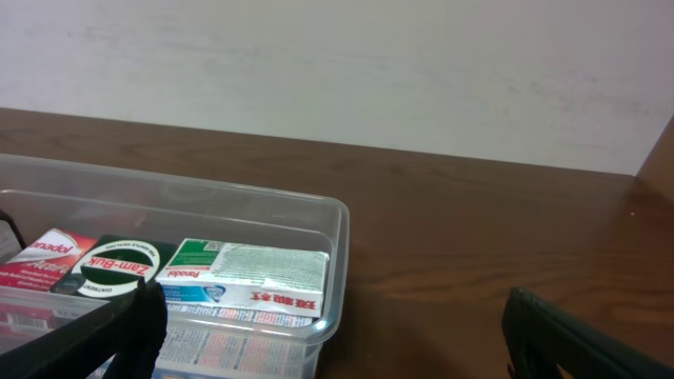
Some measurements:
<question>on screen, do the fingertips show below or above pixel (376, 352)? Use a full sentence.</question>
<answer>In the frame, the fingertips are above pixel (376, 352).</answer>
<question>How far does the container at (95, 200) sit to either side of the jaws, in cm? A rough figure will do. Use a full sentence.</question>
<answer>To line the gripper up with the container at (95, 200), it needs to move 21cm left.</answer>
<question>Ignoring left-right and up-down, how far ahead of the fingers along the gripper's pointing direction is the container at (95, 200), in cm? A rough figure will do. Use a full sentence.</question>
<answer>Measured along the approach axis, the fingertips are short of the container at (95, 200) by 19cm.</answer>
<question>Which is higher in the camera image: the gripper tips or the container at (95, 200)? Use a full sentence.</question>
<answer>In the camera image, the container at (95, 200) appears higher than the gripper tips.</answer>
